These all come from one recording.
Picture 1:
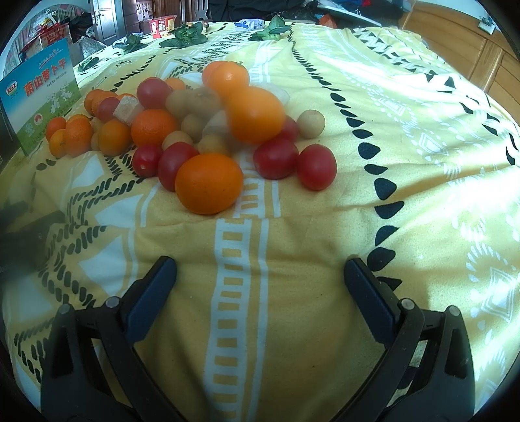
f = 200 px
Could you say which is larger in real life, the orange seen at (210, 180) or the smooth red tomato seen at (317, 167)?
The orange
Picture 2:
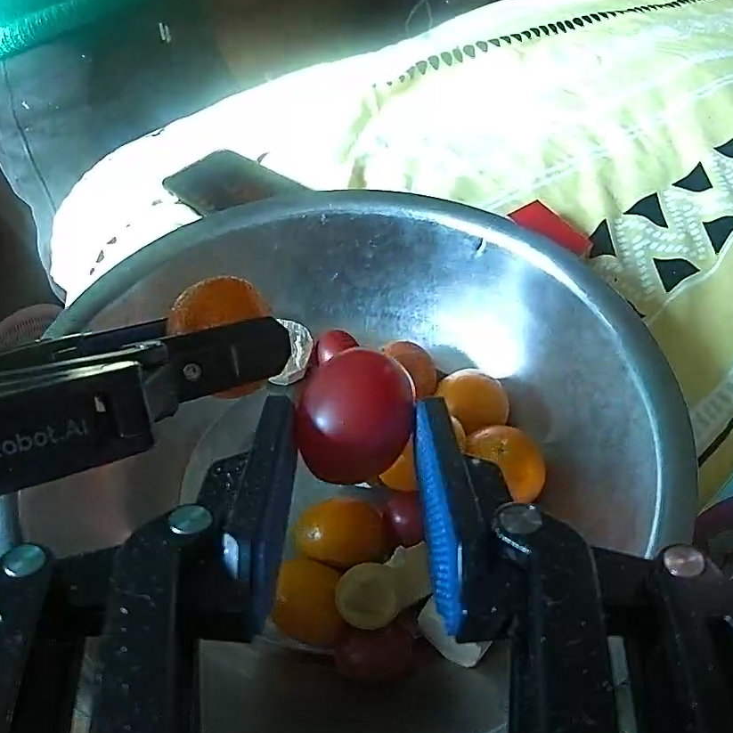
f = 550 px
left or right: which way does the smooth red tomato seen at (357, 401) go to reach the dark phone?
Left
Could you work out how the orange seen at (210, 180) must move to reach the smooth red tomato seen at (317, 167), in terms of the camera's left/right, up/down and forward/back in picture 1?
5.9 centimetres to the right, 0.9 centimetres up and 1.0 centimetres forward
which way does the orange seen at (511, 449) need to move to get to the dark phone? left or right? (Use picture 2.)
Left
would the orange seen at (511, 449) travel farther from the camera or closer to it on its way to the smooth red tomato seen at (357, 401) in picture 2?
Closer
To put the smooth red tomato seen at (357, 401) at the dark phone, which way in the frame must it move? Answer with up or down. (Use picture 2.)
Up
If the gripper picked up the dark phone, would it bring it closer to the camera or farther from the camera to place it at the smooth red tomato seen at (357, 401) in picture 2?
Closer
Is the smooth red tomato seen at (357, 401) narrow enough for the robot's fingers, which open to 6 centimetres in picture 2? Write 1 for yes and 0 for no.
1
